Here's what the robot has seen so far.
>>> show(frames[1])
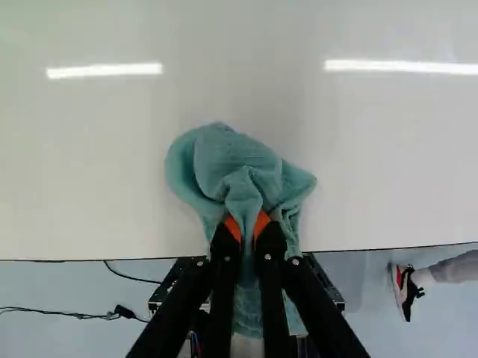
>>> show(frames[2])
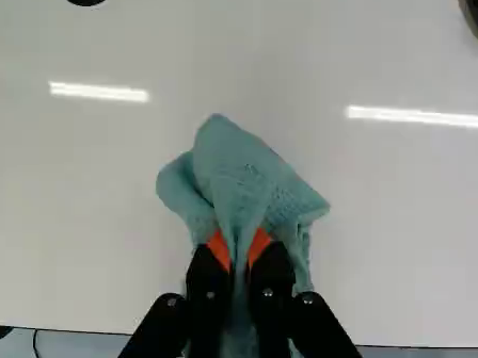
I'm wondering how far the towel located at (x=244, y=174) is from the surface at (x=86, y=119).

279 mm

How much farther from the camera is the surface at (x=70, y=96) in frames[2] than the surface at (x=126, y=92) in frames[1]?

155 mm

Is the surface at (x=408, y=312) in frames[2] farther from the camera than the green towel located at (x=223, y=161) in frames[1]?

Yep

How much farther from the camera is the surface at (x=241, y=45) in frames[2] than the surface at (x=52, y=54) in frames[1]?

176 mm

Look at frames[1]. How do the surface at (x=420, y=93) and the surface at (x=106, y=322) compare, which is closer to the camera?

The surface at (x=420, y=93)

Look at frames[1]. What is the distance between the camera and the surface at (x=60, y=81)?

194 mm

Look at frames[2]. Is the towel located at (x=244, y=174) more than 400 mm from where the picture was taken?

Nope

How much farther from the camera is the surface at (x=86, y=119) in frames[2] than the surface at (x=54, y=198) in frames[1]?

134 mm

